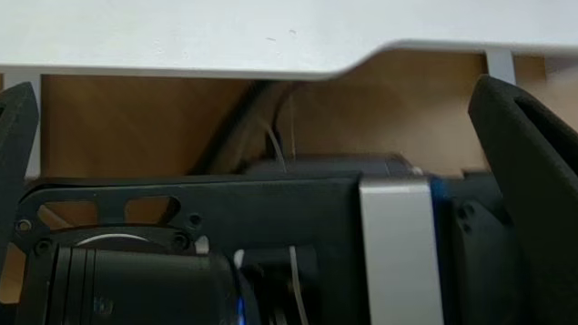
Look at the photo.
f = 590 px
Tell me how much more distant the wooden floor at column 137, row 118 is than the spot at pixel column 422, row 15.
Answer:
~18.7 inches
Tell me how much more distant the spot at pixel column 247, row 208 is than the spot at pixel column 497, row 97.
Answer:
~9.3 inches
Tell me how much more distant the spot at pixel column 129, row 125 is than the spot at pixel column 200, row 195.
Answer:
~21.3 inches
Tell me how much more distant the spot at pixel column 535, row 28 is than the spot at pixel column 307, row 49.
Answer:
~2.5 inches
